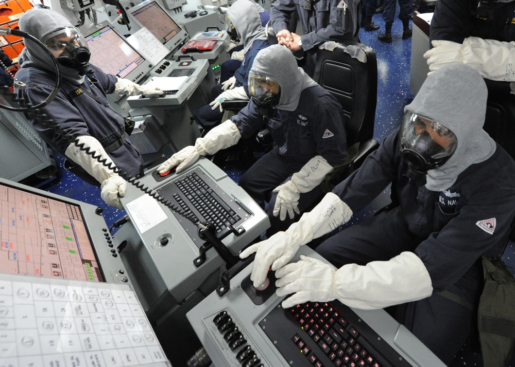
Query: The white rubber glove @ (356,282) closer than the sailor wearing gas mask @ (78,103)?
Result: Yes.
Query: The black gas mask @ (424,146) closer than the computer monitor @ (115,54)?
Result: Yes.
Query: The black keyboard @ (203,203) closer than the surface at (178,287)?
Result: No.
